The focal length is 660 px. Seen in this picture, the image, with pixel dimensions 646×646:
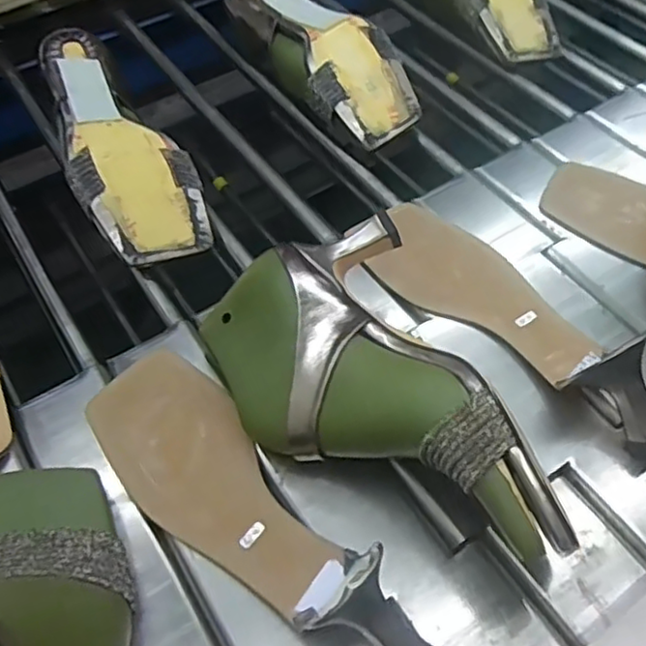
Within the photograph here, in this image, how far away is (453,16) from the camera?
639 mm

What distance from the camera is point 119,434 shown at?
0.397 metres

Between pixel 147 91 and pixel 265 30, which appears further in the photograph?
pixel 147 91

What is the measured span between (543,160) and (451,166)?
0.076 m

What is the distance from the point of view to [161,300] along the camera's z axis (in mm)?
463

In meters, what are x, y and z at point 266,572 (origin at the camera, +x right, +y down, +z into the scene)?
(-0.029, 0.130, 0.346)

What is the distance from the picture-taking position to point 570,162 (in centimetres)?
53.6

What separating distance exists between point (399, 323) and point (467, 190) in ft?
0.475

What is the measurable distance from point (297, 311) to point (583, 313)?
205mm

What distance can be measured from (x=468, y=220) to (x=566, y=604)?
282 mm

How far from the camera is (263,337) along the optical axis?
0.388m

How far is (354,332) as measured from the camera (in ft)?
1.216

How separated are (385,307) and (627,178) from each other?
0.231 meters

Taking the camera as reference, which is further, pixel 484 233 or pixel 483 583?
pixel 484 233

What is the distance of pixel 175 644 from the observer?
0.332m

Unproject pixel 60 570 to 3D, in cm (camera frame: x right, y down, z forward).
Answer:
(-12.3, 11.6, 31.2)

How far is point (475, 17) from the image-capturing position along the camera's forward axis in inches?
23.79

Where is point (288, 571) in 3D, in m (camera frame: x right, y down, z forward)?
(-0.018, 0.129, 0.345)

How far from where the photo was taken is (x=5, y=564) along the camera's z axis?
1.036ft

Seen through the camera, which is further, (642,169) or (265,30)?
(265,30)

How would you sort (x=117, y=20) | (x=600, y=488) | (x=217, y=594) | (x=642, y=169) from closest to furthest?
(x=217, y=594), (x=600, y=488), (x=642, y=169), (x=117, y=20)

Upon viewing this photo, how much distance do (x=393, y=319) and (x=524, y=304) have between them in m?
0.088

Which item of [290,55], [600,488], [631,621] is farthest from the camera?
[290,55]
